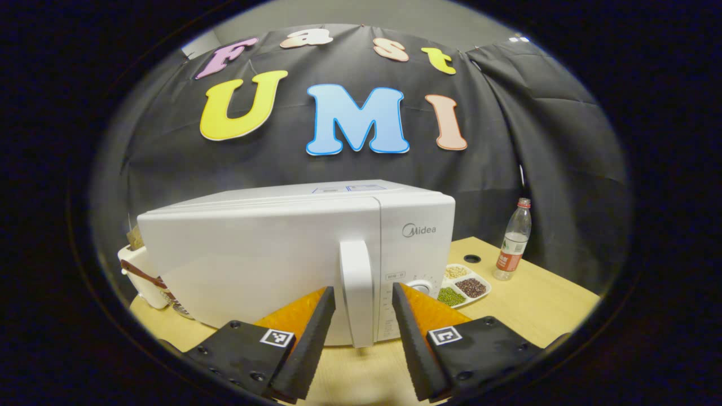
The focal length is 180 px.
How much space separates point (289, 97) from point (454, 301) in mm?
827

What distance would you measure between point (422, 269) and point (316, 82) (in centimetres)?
71.4

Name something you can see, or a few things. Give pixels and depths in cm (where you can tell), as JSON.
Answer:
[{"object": "worktop", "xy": [541, 307]}, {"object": "microwave oven", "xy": [271, 253], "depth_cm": 14.1}, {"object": "bottle", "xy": [513, 239], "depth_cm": 30.4}]

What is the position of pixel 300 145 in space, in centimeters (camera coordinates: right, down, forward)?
(-19.1, -21.7, 52.0)

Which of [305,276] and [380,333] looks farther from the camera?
[380,333]

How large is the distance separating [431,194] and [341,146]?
449 mm

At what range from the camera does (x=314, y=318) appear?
88 mm

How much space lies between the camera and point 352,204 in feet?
0.483

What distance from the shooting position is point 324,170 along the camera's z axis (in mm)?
545

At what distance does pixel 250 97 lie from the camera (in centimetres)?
44.8

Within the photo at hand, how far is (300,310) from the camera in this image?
0.096m

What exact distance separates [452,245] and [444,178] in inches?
11.34

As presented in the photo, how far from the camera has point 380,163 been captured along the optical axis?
57.7cm

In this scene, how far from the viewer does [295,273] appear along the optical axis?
0.487 feet

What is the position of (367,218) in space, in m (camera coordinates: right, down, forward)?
(0.005, 0.012, 0.148)

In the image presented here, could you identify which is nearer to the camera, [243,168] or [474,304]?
[474,304]

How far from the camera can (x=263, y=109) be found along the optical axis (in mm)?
465

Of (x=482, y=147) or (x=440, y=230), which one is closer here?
(x=440, y=230)
